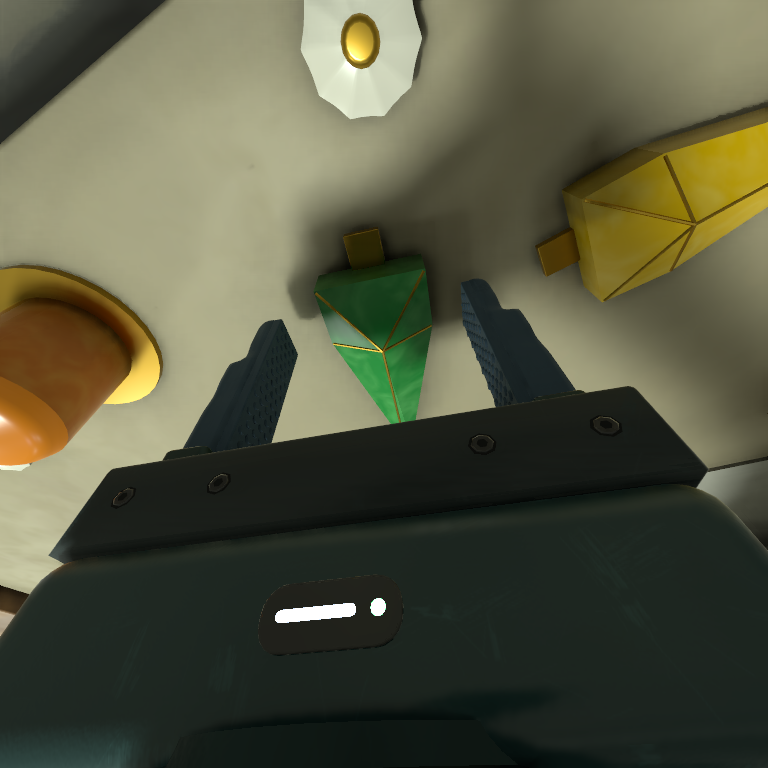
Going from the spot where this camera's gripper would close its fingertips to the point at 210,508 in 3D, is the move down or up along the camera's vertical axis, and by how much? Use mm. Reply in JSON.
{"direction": "down", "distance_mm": 51}

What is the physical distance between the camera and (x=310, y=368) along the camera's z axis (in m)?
0.201

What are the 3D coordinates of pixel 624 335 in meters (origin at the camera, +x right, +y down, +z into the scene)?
(0.135, -0.027, 0.190)

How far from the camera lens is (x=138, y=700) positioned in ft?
0.135

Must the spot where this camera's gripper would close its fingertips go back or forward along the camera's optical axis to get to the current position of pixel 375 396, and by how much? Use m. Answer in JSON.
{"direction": "forward", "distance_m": 0.040}

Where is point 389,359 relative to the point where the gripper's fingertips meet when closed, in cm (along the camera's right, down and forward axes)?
(0.7, 1.6, 1.3)

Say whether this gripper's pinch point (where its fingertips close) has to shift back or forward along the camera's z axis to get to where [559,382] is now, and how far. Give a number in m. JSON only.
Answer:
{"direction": "back", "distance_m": 0.066}

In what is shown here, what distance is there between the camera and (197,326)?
18.1 centimetres

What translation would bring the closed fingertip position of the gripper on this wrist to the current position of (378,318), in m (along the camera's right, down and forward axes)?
(0.002, -0.001, 0.003)

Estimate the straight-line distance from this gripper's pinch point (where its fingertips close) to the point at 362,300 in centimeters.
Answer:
1.0

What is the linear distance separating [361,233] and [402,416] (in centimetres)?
10.0

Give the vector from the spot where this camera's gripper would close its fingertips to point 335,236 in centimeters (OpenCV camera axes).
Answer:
(-1.7, -3.9, 0.3)

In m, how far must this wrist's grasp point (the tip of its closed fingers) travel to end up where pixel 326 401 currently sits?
0.085

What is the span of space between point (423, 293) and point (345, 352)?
1.89 inches

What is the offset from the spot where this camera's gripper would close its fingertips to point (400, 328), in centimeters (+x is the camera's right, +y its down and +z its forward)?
(1.2, 0.3, 0.5)

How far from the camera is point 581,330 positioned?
18.8 cm

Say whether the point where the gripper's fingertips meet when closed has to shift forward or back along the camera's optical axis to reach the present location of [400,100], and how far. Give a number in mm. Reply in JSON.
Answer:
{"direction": "back", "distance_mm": 27}

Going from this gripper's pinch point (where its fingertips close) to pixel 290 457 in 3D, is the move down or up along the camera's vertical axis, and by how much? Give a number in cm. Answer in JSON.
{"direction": "down", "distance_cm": 4.3}

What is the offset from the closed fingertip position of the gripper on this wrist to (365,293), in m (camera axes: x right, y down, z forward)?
(-0.004, -0.012, 0.000)

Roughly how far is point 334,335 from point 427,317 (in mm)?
45
